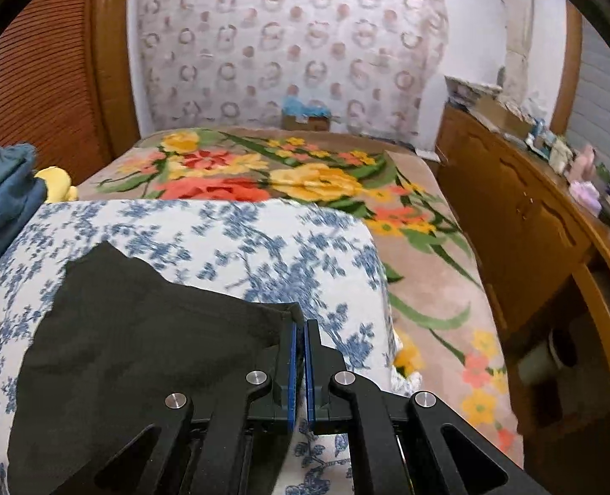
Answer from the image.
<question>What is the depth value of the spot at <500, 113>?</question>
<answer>108.9 centimetres</answer>
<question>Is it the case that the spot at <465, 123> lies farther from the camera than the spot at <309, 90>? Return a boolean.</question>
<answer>false</answer>
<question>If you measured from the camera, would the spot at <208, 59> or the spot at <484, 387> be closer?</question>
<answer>the spot at <484, 387></answer>
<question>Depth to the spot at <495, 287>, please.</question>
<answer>112.1 centimetres</answer>
